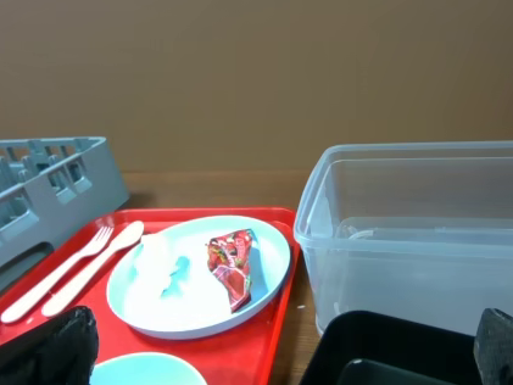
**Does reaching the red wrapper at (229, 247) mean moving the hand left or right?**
Left.

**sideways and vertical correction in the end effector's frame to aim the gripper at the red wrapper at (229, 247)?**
65 mm left, then 179 mm down.

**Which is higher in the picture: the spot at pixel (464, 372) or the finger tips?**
The finger tips.

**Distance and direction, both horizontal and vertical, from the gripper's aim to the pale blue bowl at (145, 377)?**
97 mm left, then 163 mm down.

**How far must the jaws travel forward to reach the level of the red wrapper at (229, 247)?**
298 mm.

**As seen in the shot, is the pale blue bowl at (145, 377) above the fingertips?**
No.

